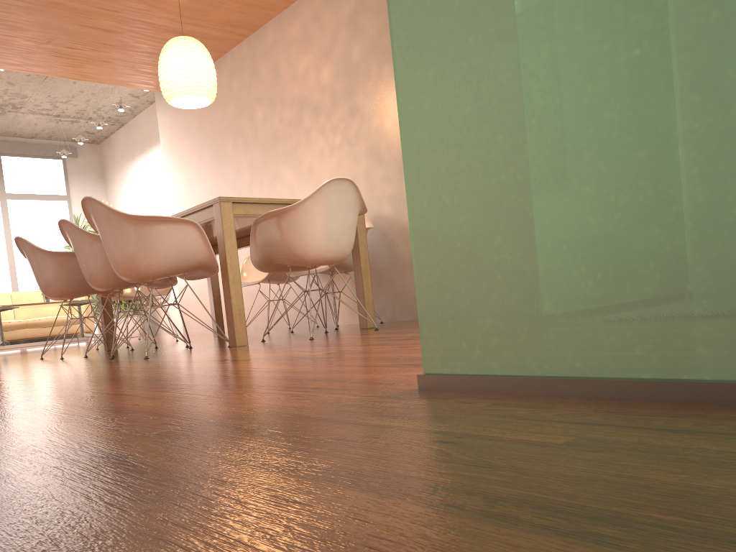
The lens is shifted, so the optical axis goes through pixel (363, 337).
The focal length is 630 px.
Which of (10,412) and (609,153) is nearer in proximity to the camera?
(609,153)

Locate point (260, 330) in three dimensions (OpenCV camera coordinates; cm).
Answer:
(-99, -6, 611)

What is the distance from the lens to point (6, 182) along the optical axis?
10138 millimetres

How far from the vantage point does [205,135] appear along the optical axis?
6866mm

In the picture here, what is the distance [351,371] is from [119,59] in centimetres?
593

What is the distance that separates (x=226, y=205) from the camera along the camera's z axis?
3411 millimetres

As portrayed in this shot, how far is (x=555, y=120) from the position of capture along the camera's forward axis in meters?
0.91

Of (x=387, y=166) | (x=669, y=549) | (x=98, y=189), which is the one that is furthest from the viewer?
(x=98, y=189)

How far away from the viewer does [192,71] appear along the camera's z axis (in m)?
4.47

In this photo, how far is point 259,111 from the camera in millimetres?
6036

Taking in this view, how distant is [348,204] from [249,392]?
2348 millimetres

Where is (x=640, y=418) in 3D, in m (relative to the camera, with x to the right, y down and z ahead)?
(0.33, 0.10, 0.75)

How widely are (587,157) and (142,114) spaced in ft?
32.8

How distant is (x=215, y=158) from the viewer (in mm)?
6751

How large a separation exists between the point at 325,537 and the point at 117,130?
37.1ft

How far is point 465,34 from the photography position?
1.01 m

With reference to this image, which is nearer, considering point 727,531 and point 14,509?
point 727,531

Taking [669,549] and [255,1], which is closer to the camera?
[669,549]

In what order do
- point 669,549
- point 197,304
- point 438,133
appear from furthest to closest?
point 197,304 > point 438,133 > point 669,549

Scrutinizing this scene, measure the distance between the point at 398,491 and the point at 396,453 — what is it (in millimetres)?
136

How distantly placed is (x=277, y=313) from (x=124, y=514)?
5.67 m

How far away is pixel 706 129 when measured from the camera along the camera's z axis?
0.76 metres

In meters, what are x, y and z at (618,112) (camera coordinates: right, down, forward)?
(0.34, -0.30, 0.84)
